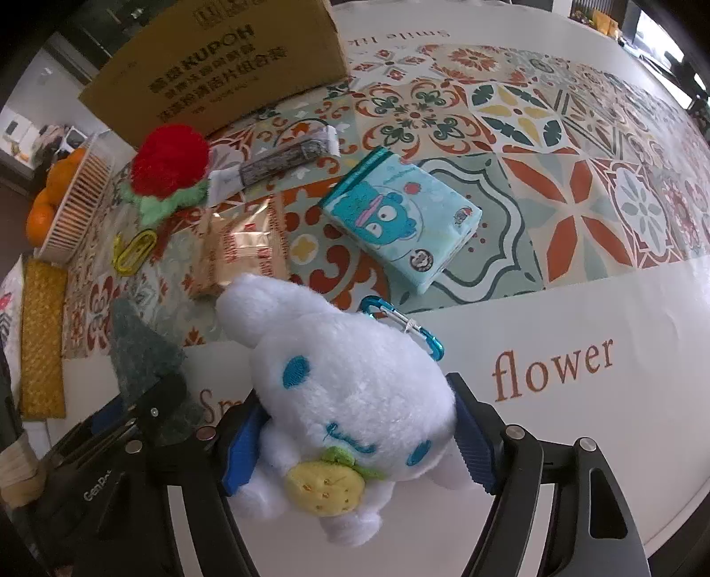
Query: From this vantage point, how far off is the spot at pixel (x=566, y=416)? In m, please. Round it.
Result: ~0.11m
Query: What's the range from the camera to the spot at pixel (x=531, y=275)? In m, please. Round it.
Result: ~0.13m
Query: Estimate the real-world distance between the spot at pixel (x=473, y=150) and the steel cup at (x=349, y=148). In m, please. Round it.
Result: No steel cup in view, so I can't say.
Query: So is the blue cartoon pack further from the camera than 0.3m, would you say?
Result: No
